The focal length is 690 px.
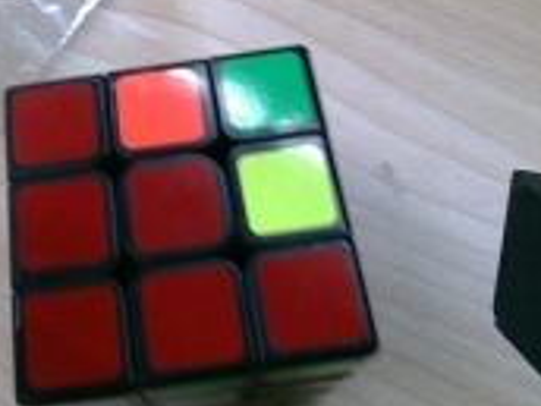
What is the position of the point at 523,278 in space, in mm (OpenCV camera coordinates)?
(34, 10, 100)

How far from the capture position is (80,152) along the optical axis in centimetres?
11.7

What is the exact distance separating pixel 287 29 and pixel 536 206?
0.11 metres

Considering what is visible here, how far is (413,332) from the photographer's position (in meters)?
0.17

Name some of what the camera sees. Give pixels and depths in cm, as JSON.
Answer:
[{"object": "scrambled puzzle cube", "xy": [190, 234], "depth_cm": 11.3}]

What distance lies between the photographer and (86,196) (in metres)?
0.11

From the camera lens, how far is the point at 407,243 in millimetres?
172

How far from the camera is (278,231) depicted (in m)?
0.11

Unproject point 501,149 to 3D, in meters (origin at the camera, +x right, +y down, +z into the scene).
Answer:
(0.058, -0.014, 0.183)

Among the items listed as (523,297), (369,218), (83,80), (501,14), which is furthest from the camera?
(501,14)

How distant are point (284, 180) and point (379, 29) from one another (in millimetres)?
90

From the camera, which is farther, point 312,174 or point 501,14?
point 501,14

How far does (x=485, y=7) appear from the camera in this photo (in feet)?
0.64

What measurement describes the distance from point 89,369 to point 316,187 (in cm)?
4.7

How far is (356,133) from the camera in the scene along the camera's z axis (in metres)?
0.18

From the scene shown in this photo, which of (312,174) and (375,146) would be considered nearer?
(312,174)

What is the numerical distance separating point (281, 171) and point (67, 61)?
0.300 ft

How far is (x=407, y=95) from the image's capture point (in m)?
0.19
